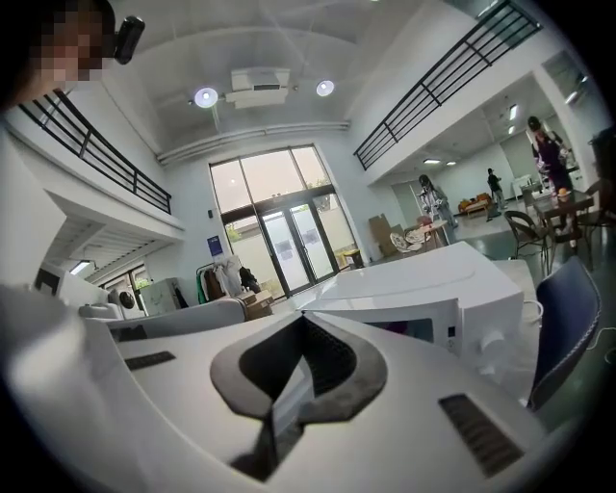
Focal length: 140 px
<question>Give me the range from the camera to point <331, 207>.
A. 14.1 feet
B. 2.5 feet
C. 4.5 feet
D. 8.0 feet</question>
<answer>A.</answer>
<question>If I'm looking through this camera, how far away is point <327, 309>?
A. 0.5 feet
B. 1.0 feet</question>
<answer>B.</answer>
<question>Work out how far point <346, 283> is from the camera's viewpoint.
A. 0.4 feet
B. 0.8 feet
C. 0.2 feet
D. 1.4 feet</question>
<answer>D.</answer>
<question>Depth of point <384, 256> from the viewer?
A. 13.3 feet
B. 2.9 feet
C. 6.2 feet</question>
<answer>A.</answer>
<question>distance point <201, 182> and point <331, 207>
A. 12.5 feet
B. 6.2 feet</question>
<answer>A.</answer>
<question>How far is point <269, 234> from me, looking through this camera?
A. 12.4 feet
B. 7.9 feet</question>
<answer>A.</answer>
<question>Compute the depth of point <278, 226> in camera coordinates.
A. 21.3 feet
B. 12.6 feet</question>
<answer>B.</answer>
